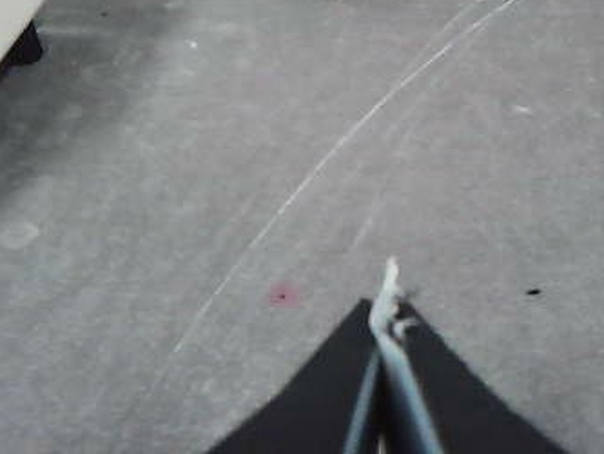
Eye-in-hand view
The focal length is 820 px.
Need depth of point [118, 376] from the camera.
0.277 meters.
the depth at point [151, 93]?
0.414 meters.
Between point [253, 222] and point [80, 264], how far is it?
0.066 meters.
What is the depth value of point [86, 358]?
0.284 meters.
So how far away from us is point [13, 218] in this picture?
0.346 meters.
